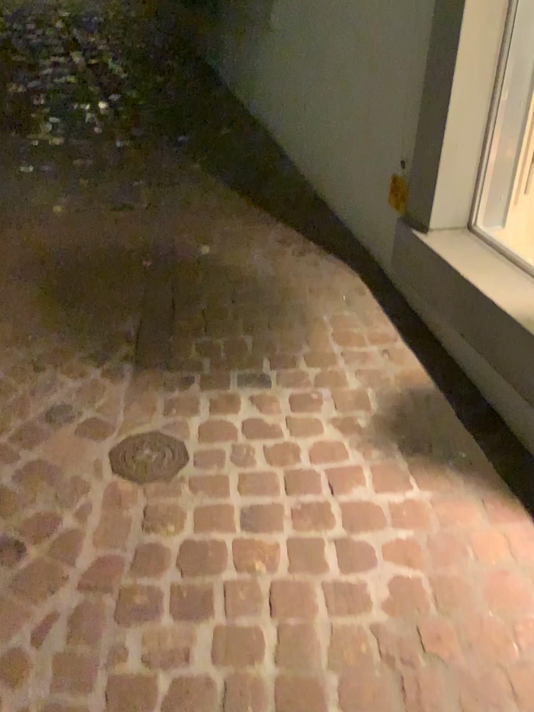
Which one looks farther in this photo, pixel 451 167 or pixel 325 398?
pixel 451 167

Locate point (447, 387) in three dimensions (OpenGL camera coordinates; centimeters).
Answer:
(53, -9, -224)

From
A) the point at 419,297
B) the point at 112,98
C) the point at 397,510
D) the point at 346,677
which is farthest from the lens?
the point at 112,98

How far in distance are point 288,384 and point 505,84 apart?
1.14 m

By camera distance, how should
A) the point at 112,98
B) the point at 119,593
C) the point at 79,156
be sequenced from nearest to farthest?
1. the point at 119,593
2. the point at 79,156
3. the point at 112,98

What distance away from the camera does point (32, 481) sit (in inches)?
70.9

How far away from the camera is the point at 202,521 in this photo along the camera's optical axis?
68.8 inches

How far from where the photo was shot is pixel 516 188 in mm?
2526

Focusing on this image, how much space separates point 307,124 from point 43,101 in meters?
1.72

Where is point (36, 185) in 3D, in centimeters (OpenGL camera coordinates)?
(-99, 74, -330)

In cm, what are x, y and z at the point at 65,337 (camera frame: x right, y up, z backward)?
(-61, 6, -232)

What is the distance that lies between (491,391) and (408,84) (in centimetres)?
109

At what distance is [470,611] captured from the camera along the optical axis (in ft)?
5.12

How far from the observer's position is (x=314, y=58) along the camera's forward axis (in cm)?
336

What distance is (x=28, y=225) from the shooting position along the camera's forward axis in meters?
2.94

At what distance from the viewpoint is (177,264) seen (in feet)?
9.20

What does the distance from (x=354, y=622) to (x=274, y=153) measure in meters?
2.84

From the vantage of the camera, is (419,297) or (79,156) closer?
(419,297)

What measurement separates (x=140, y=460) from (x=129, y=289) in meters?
0.87

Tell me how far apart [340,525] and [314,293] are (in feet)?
3.55

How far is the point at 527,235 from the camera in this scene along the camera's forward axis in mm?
2620

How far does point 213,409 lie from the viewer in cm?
210
